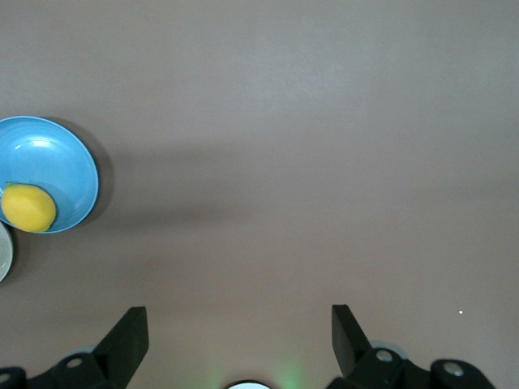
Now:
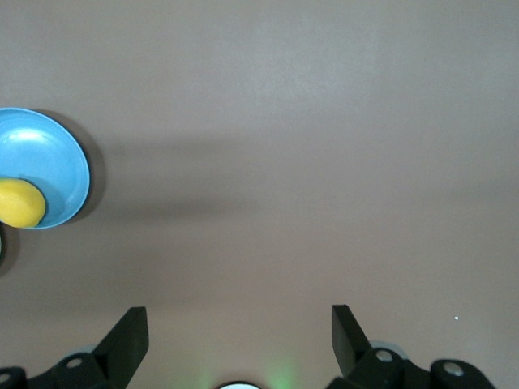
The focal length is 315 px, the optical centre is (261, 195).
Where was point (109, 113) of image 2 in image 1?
[115, 119]
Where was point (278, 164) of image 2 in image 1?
[281, 164]
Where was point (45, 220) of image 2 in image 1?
[56, 224]
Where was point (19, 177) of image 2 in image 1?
[29, 183]
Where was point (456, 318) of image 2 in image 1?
[459, 316]
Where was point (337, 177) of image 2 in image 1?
[339, 176]
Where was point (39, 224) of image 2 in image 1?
[49, 229]
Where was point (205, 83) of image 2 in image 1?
[208, 88]
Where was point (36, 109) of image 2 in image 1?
[46, 117]
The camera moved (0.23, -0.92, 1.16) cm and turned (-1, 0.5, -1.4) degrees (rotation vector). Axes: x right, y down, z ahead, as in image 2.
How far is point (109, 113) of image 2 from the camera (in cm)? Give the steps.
Same point in image 1: (115, 119)
Lens distortion: small
Corrected for the turn = (115, 119) rotated by (1, -0.5, 1.4) degrees = (113, 109)
Shift in x = 113 − 109 = 4 px, too small to triangulate
Depth ≈ 50.5 cm
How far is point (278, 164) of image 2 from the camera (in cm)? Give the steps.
Same point in image 1: (281, 164)
Lens distortion: small
Corrected for the turn = (281, 164) rotated by (1, -0.5, 1.4) degrees = (279, 159)
Shift in y = 159 − 164 = -5 px, too small to triangulate
Depth ≈ 54.4 cm
